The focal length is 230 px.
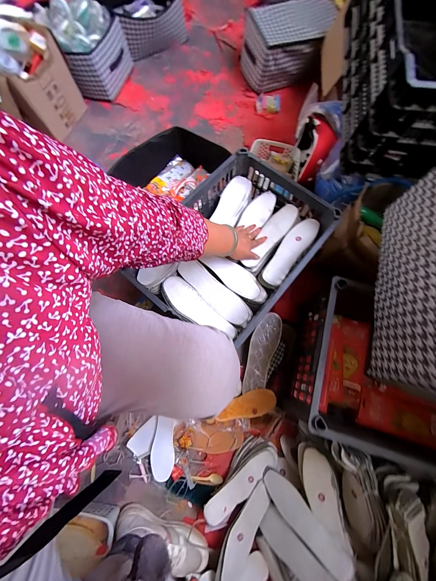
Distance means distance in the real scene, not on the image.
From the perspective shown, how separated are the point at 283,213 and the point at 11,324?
65.3 cm

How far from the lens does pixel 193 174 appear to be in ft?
2.918

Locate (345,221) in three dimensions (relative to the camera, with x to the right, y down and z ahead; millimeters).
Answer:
(386, -210, 687)

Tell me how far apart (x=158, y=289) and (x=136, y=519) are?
585 millimetres

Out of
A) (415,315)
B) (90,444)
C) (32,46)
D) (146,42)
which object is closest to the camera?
(90,444)

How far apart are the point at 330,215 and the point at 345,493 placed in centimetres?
68.7

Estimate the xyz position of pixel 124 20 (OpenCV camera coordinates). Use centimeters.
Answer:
(-46.8, -134.8, 112.9)

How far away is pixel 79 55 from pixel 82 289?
4.307 ft

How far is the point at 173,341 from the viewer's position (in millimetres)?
291

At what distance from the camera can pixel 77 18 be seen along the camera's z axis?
41.03 inches

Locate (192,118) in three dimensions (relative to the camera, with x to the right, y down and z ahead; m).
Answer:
(-0.121, -0.825, 1.082)

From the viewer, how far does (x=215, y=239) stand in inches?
19.86

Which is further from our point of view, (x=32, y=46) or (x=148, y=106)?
(x=148, y=106)

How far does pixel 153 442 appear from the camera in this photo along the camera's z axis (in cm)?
65.0

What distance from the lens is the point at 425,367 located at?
33.9cm

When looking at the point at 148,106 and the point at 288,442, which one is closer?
the point at 288,442

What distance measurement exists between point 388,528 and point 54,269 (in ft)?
2.480

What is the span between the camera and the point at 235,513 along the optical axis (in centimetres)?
59.3

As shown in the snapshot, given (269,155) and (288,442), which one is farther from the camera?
(269,155)

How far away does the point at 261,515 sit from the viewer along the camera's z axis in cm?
58.7

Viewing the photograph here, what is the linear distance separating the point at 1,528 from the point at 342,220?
2.842ft

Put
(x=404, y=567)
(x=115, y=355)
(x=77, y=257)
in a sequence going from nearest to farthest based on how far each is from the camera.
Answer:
1. (x=77, y=257)
2. (x=115, y=355)
3. (x=404, y=567)

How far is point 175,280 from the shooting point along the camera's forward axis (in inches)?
23.57
